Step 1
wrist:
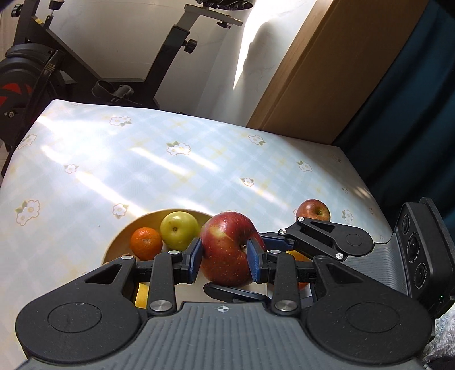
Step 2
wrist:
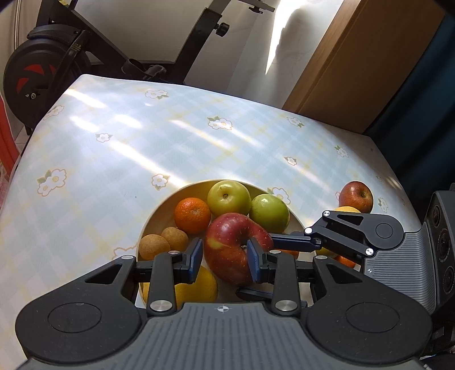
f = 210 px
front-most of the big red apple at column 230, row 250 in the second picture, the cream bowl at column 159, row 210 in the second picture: big red apple
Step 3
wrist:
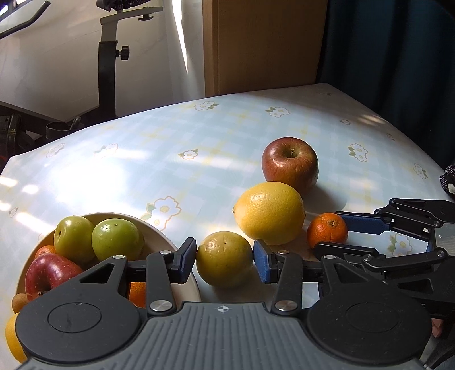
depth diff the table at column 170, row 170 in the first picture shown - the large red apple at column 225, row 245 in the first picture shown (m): 0.188
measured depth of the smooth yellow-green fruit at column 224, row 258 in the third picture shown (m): 0.136
